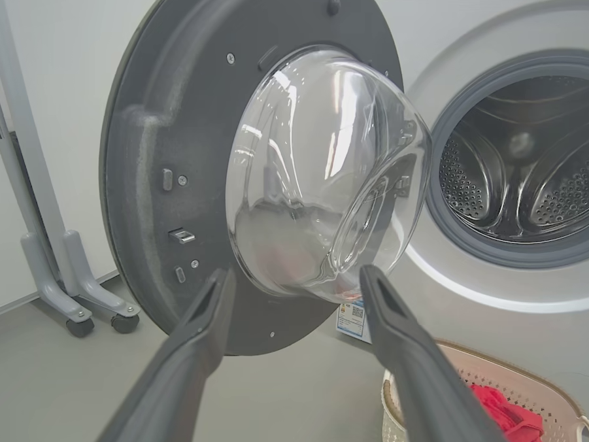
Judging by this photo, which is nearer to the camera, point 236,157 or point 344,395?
point 236,157

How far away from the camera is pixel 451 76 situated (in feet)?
1.608

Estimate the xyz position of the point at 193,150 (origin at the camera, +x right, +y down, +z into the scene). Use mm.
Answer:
(-73, -52, 236)

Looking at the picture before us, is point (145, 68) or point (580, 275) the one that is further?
point (580, 275)

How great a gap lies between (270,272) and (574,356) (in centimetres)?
57.7

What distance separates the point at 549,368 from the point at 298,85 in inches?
26.12

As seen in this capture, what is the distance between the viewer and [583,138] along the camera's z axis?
0.683m

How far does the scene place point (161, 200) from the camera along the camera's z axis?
0.228 m

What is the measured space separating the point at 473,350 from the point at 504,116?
1.739 feet

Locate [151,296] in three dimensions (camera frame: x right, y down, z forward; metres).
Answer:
(-0.112, 0.060, 0.247)

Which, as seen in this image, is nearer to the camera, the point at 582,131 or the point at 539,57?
the point at 539,57

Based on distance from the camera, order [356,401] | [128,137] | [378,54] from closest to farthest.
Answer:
[128,137] → [378,54] → [356,401]

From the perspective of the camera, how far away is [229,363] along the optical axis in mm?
571

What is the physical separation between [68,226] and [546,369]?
1021 millimetres

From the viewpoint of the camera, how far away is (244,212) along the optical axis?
0.914ft

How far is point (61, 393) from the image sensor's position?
45.8cm

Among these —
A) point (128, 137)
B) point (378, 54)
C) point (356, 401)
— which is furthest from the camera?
point (356, 401)

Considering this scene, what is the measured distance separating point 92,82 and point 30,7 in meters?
0.153

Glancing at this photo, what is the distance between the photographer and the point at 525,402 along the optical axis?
0.519 m

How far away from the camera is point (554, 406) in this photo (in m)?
0.490

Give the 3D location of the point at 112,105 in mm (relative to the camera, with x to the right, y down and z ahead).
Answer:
(-120, -76, 212)

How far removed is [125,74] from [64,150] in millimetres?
600

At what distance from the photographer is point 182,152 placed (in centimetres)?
23.0
